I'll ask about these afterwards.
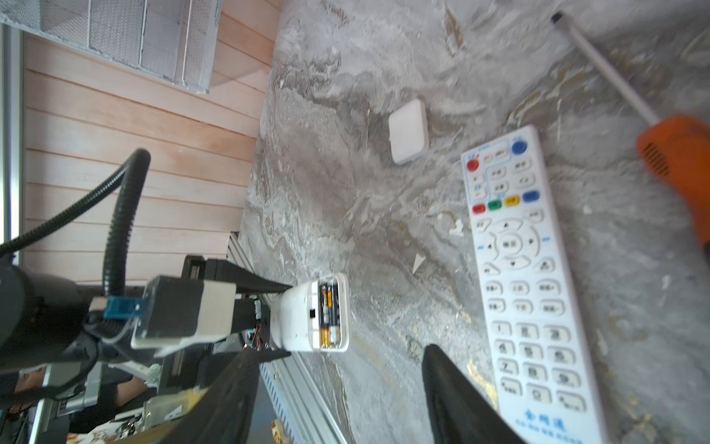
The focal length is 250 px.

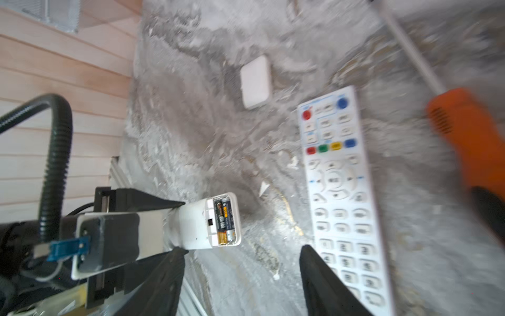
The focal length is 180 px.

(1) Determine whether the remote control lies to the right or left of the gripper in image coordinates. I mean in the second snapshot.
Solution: Right
